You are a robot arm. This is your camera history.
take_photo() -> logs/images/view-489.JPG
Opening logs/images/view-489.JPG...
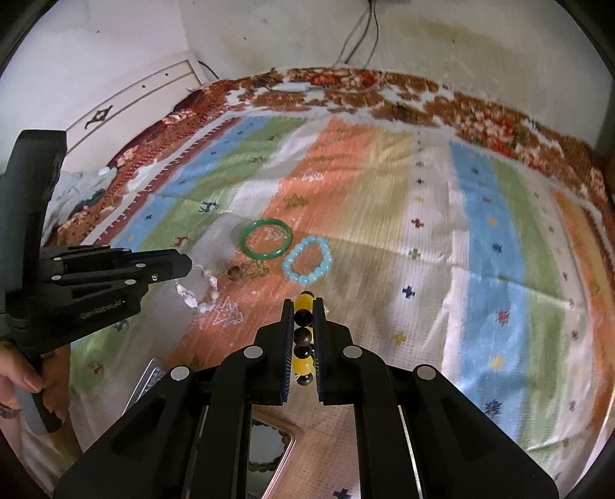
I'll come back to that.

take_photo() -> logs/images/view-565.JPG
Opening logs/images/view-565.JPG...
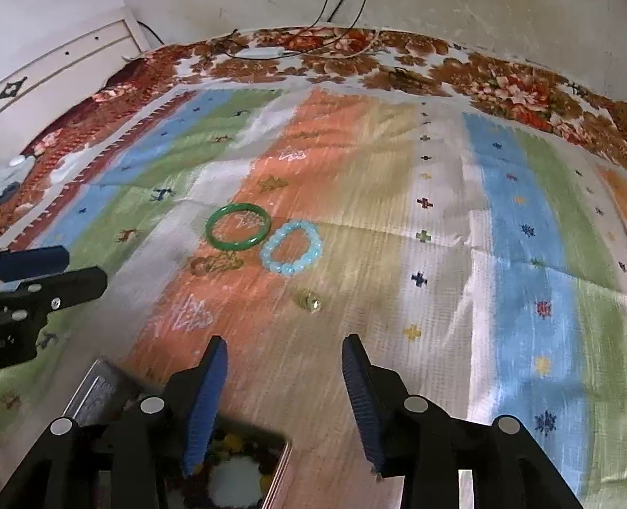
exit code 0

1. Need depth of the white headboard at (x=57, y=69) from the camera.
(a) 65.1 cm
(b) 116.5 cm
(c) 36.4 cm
a
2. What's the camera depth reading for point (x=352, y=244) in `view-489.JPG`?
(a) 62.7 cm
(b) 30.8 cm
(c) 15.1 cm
b
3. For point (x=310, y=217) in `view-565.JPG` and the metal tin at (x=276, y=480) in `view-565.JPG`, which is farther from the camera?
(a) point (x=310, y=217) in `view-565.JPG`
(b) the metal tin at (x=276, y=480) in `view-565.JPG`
a
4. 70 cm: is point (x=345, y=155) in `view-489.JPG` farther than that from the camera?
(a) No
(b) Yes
a
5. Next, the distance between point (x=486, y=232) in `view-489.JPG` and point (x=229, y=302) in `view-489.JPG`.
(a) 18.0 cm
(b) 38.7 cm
b
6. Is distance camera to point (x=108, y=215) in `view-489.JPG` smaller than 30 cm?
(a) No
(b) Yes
a
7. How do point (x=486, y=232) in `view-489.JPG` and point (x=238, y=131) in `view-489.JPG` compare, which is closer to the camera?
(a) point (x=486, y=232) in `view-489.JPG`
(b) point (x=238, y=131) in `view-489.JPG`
a
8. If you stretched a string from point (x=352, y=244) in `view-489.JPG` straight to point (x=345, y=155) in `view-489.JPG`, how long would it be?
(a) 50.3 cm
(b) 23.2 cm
b
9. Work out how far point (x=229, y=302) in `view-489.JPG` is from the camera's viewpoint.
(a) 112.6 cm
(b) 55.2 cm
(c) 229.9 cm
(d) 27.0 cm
d
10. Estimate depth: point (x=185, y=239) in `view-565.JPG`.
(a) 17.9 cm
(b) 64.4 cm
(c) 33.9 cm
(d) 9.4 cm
c
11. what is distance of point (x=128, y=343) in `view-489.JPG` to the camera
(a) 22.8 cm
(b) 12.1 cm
a
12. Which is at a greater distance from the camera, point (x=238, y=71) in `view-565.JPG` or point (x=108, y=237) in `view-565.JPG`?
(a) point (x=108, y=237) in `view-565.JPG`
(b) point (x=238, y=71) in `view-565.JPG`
b
